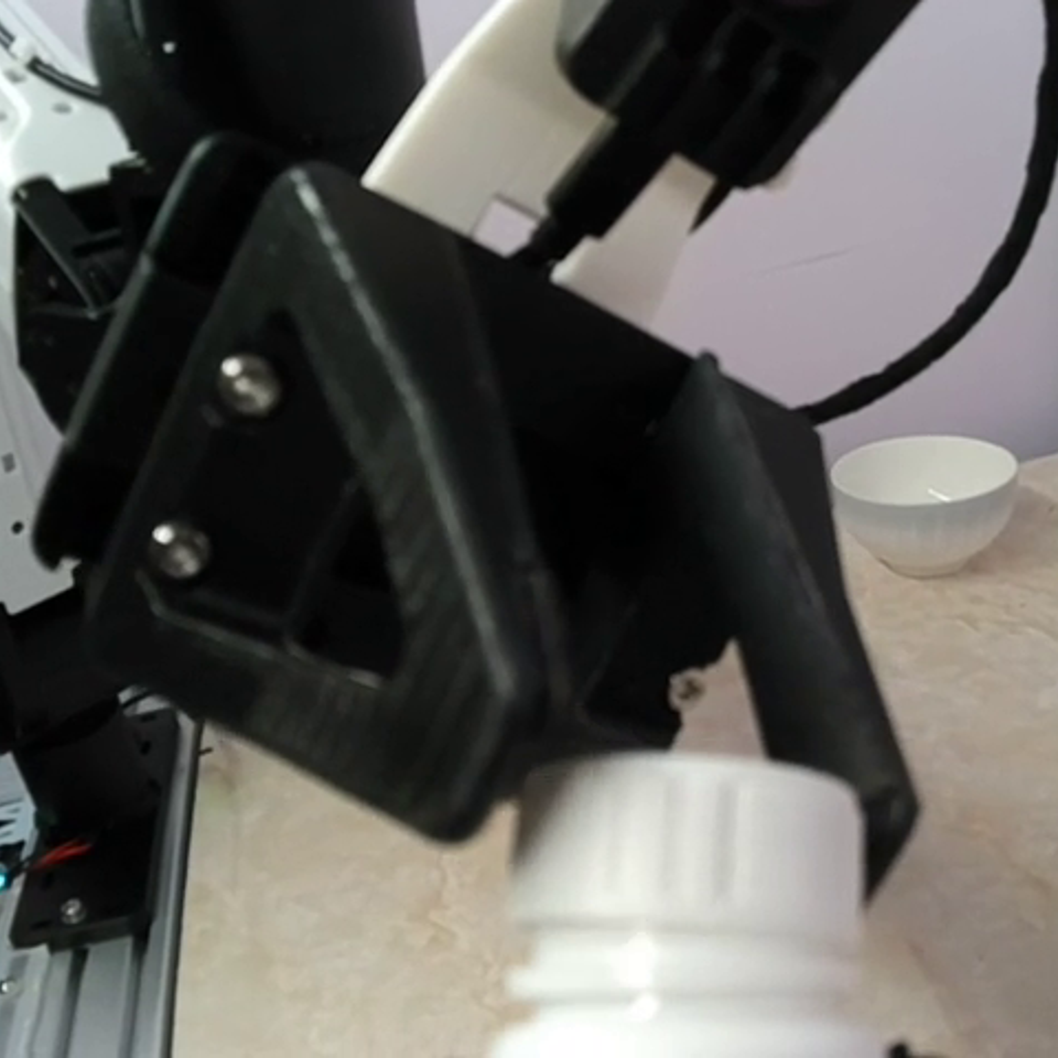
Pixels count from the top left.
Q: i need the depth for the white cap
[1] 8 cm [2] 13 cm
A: [1] 8 cm
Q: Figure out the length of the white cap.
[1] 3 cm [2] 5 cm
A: [1] 3 cm
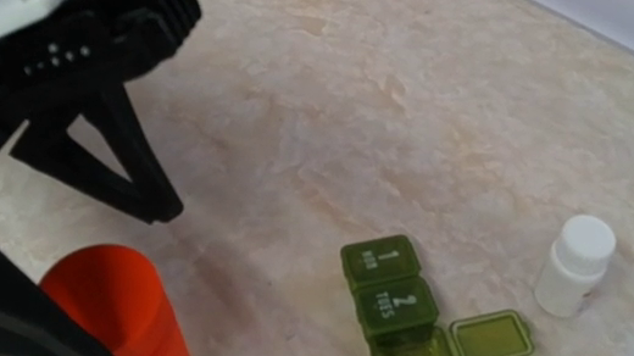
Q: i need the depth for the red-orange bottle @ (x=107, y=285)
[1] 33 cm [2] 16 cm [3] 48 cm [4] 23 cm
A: [4] 23 cm
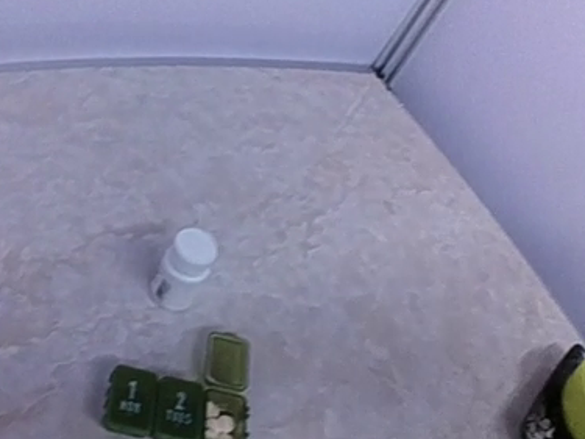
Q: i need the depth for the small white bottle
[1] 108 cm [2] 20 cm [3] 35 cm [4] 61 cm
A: [3] 35 cm
